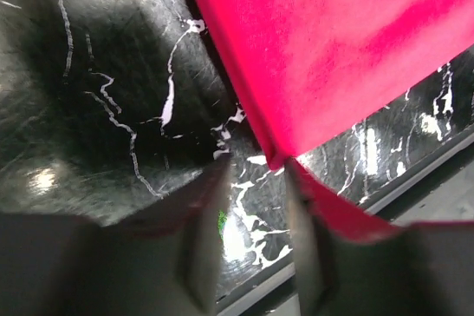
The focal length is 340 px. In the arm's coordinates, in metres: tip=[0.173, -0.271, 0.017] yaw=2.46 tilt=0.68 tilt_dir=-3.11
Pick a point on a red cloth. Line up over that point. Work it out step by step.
Red cloth: at (332, 9)
Where the gripper would land: (244, 155)
Gap right in the picture ≈ 0.031 m
Gap up in the picture ≈ 0.065 m
Picture right, in the arm's axes = (cos(yaw), sin(yaw)) = (cos(2.46), sin(2.46)) = (-0.777, 0.630)
Picture up, in the arm's axes = (-sin(yaw), cos(yaw)) = (-0.630, -0.777)
Move = gap right * picture right + gap up * picture up = 0.031 * (-0.777, 0.630) + 0.065 * (-0.630, -0.777) = (-0.065, -0.031) m
Target = tip + move = (0.173, -0.271) + (-0.065, -0.031) = (0.108, -0.302) m
Distance to move = sqrt((-0.065)^2 + (-0.031)^2) = 0.072 m
Already lined up (within 0.02 m)? 0.072 >= 0.02, so no
